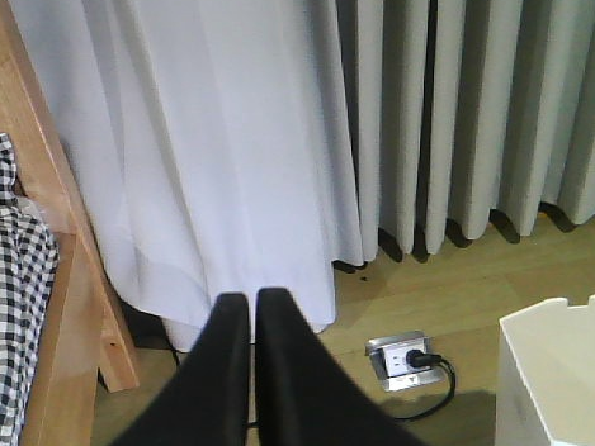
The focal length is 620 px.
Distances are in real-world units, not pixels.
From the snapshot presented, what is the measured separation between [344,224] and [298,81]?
1.431 ft

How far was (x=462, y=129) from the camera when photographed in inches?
52.67

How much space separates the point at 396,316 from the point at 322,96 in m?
0.504

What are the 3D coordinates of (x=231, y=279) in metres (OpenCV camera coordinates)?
(-0.120, 0.103, 1.151)

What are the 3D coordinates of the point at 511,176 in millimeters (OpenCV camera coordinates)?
(472, -105, 1437)

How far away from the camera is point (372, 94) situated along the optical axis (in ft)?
3.884

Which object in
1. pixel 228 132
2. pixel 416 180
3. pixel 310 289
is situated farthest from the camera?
pixel 416 180

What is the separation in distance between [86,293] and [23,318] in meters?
0.268

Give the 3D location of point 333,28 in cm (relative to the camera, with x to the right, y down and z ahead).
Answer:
(6.2, -33.7, 107.8)

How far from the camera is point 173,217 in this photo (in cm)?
107.7

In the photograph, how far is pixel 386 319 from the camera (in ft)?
4.498

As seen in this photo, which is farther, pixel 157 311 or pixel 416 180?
pixel 416 180

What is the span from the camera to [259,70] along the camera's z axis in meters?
0.996

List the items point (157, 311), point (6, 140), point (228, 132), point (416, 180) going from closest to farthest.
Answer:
point (6, 140)
point (228, 132)
point (157, 311)
point (416, 180)

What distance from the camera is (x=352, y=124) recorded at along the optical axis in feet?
4.064

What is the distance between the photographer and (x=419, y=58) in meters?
1.160

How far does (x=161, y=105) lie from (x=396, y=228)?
26.77 inches

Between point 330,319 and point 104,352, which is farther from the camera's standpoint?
point 330,319

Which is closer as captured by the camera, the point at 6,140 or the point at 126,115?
the point at 6,140

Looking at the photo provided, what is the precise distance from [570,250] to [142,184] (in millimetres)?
982

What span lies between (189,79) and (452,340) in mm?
750

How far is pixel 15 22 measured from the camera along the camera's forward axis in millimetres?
852

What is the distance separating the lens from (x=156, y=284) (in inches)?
43.81
